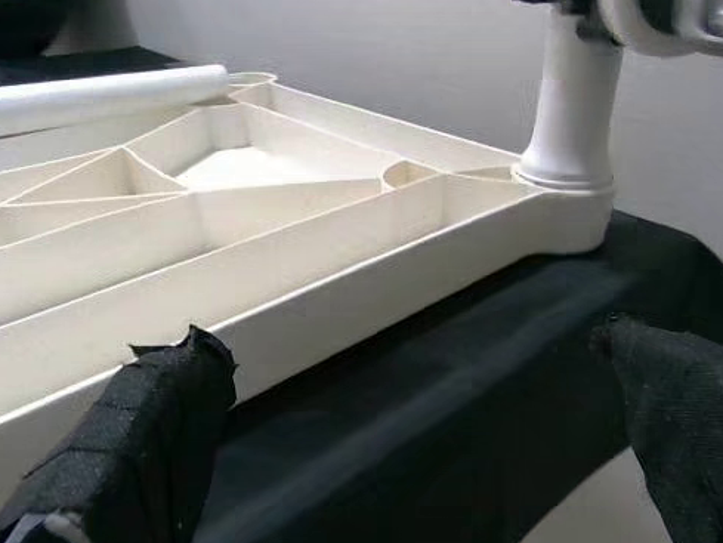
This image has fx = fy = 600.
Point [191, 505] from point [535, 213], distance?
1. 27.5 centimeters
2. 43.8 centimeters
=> 1
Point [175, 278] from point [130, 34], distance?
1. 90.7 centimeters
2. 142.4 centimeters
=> 1
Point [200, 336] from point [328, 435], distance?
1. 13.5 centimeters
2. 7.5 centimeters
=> 1
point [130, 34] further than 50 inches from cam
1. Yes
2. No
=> 2
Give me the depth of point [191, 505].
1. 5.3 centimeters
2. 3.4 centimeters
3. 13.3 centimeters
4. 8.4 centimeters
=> 4
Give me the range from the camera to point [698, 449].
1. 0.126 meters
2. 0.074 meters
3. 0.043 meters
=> 2
